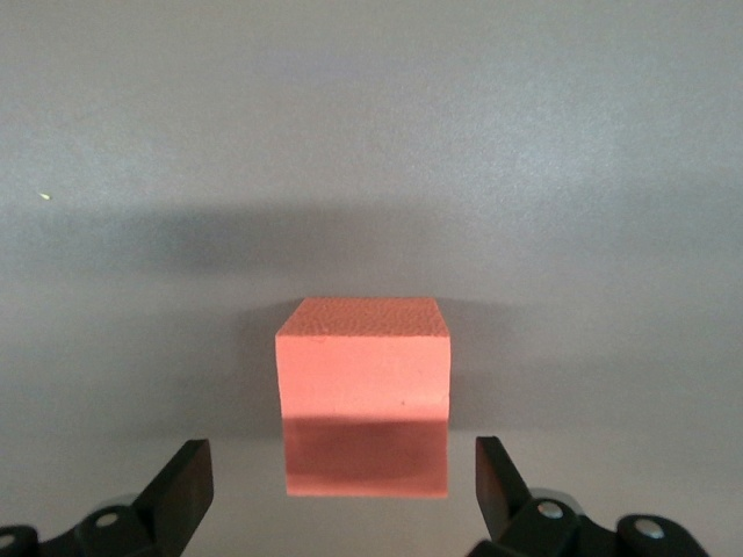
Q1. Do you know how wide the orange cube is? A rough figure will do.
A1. About 58 mm

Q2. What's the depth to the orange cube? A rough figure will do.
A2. About 153 mm

